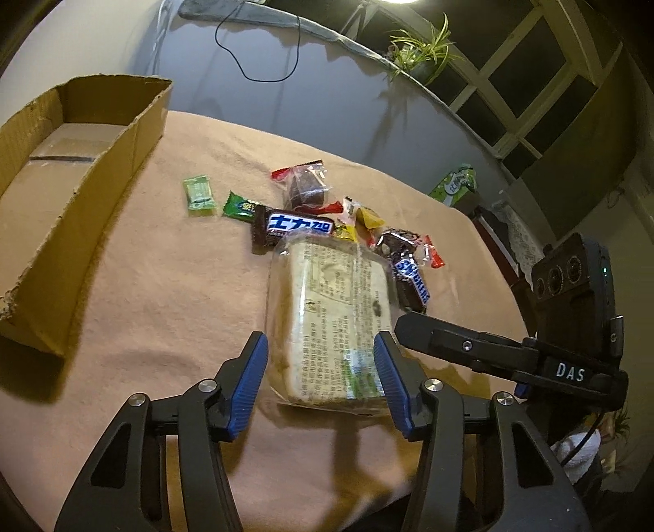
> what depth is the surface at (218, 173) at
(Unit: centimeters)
The depth is 20.8 cm.
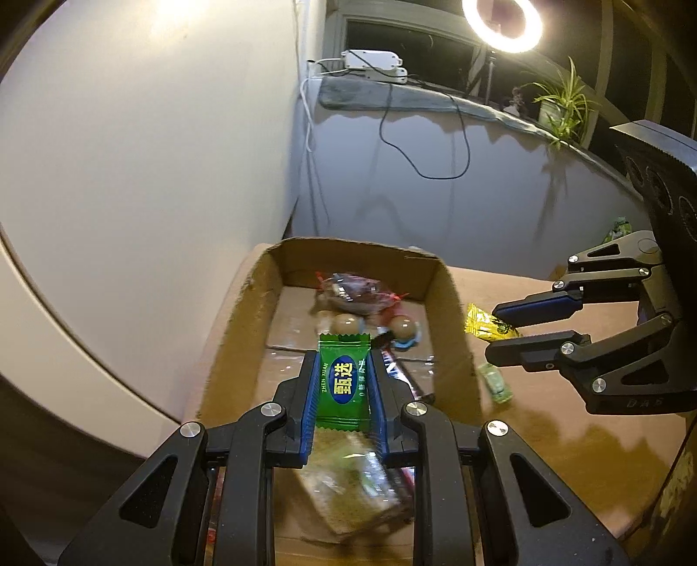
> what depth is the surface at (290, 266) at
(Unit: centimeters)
The depth is 26.6 cm.
